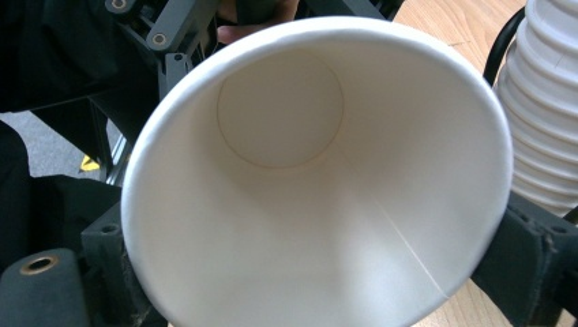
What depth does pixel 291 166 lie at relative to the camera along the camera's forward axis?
5.16 inches

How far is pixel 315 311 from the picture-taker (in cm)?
8.8

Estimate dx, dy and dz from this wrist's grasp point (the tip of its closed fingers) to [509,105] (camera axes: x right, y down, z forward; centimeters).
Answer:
(10.7, -3.9, 4.2)

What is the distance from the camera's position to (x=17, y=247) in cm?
27.2

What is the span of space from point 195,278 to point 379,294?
0.176 feet

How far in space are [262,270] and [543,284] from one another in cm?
7.0

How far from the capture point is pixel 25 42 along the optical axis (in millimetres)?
314

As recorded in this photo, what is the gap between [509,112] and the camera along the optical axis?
157 millimetres

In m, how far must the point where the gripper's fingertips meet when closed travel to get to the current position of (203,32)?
0.08

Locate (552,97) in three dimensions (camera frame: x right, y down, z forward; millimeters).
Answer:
(118, -30, 131)

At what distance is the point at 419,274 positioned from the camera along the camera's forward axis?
86 millimetres

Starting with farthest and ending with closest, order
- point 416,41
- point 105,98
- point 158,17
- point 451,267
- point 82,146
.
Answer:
point 82,146
point 105,98
point 158,17
point 451,267
point 416,41

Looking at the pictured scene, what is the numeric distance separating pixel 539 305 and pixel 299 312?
0.190ft

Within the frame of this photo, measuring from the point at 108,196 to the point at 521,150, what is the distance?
0.34m

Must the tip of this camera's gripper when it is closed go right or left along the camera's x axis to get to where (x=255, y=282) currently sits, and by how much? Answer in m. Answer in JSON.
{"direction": "left", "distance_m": 0.019}

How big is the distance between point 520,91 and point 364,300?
13.3 cm

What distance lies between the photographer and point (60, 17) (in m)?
0.30

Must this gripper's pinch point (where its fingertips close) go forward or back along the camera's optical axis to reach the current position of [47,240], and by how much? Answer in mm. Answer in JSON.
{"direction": "forward", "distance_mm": 175}

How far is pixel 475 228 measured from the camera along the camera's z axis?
7.2 cm

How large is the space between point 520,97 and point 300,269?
0.14 meters

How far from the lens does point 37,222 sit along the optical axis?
0.30m

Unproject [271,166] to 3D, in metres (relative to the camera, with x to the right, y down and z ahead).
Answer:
(-0.007, 0.001, 0.129)

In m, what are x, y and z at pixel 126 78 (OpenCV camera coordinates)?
(-0.194, -0.103, 0.353)

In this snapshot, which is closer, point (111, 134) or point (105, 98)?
point (105, 98)

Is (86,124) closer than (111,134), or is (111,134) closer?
(86,124)

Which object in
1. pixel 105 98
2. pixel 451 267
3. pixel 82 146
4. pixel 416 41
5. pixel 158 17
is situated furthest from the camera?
pixel 82 146

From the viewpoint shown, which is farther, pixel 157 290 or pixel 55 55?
pixel 55 55
